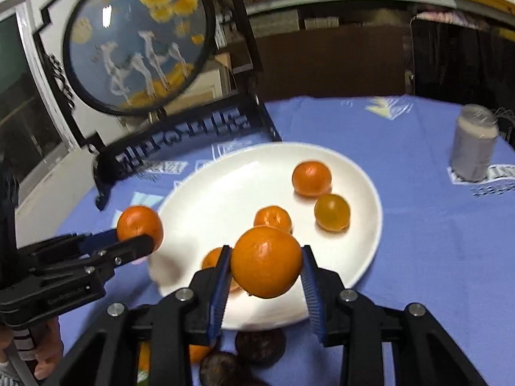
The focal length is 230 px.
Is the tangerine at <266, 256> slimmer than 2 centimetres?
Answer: No.
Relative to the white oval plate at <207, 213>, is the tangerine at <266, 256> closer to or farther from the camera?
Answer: Closer.
